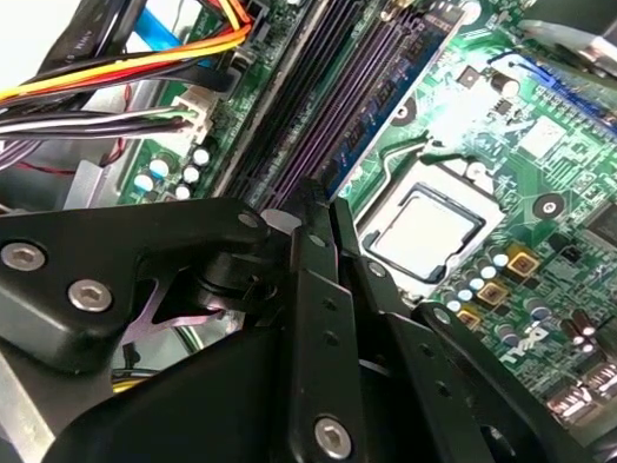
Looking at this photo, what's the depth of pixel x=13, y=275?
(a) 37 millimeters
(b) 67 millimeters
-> (b) 67 millimeters
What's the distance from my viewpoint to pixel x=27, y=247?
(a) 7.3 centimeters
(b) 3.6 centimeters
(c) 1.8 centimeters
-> (a) 7.3 centimeters
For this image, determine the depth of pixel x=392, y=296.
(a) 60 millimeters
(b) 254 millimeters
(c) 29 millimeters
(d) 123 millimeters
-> (d) 123 millimeters
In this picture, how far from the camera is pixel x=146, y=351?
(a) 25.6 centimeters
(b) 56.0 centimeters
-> (a) 25.6 centimeters
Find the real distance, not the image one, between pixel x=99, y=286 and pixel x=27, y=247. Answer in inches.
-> 0.5 inches
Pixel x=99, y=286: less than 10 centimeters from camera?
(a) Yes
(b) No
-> (a) Yes
